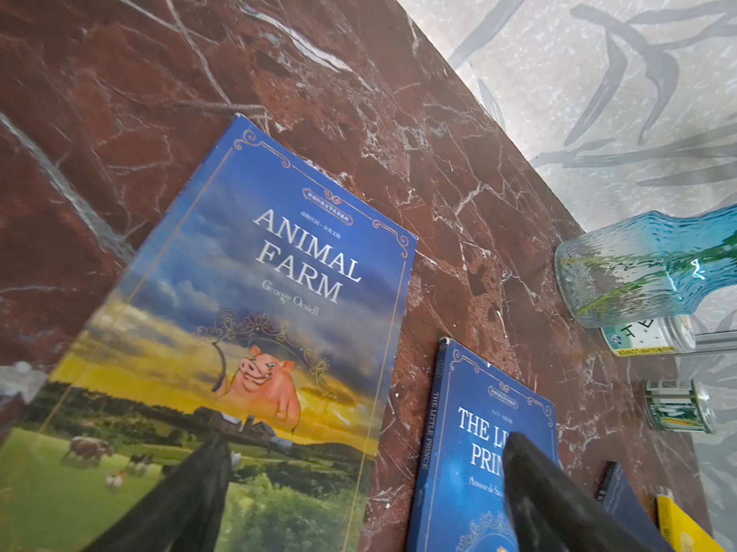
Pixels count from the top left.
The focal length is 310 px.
What depth would a depth sensor at the camera report for the surface at 131,249 in mm?
Answer: Approx. 152 mm
Where along the depth axis is the surface at 362,434, counting from the camera in mm?
Answer: Approx. 172 mm
Find the distance between the surface at 316,96 and the camera. Give it in mm.
Answer: Approx. 253 mm
